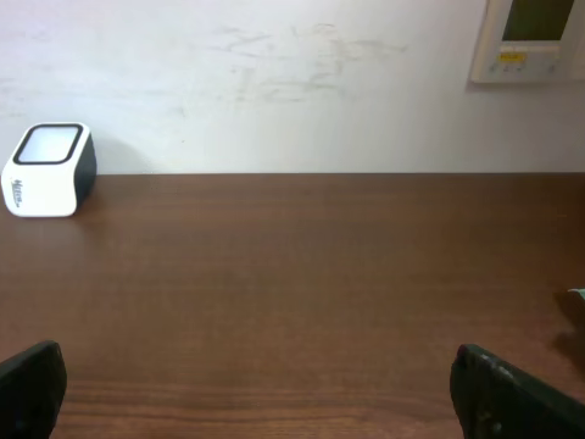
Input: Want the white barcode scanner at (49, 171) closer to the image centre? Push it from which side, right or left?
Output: left
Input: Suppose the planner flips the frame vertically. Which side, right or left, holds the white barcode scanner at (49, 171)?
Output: left
